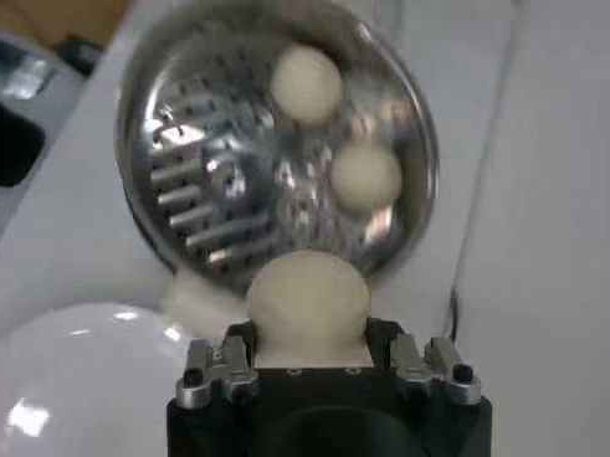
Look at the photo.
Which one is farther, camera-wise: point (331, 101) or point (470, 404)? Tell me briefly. Between point (331, 101) and point (470, 404), the object deeper in the scene is point (331, 101).
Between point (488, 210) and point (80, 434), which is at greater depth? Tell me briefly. Between point (488, 210) and point (80, 434), the one lying at greater depth is point (488, 210).
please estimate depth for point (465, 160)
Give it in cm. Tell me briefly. From the viewpoint of this photo, point (465, 160) is 68.5 cm away.
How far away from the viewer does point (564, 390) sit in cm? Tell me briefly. Point (564, 390) sits 40.9 cm from the camera.
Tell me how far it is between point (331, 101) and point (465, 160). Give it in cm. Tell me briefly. Taking depth into account, point (331, 101) and point (465, 160) are 34.7 cm apart.
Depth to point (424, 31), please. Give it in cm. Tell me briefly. From the lens, point (424, 31) is about 70.8 cm away.
